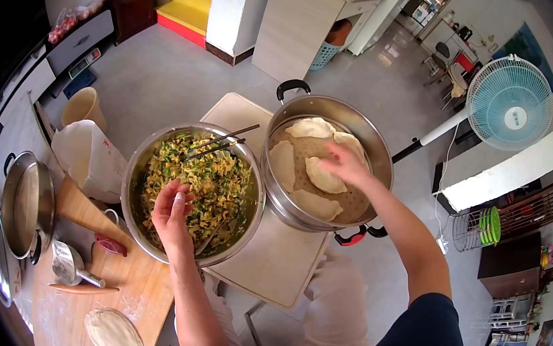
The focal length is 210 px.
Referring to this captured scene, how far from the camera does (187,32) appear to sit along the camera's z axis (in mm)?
1214

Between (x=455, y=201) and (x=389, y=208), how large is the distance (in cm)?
153.7

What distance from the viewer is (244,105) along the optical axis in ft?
2.13

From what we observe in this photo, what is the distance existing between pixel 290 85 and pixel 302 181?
24.1 centimetres

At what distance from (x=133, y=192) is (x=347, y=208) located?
530 millimetres

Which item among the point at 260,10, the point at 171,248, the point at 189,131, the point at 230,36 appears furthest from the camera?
the point at 230,36

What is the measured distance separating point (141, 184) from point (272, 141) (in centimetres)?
36.0

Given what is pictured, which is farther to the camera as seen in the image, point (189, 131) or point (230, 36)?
point (230, 36)

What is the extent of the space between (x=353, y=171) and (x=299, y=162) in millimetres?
159

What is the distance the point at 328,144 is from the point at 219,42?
116.0 centimetres

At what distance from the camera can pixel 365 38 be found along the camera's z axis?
4.933 ft

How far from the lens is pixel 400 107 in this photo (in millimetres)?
1654

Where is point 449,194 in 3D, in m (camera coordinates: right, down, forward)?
(1.409, 0.174, 1.245)

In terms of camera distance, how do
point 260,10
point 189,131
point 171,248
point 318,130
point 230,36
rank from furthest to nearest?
point 230,36
point 260,10
point 318,130
point 189,131
point 171,248

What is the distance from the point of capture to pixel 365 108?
152.9 centimetres

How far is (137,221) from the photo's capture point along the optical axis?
1.217 feet

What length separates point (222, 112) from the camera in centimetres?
61.9

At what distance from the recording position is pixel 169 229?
0.986 feet

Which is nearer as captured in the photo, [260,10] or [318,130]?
[318,130]

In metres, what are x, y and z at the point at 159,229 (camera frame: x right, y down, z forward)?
(-0.199, 0.095, 0.303)

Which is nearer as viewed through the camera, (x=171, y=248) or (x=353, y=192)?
(x=171, y=248)

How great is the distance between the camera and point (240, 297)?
0.78 meters

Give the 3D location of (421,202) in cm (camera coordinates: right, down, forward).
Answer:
(111.3, 22.5, 129.8)
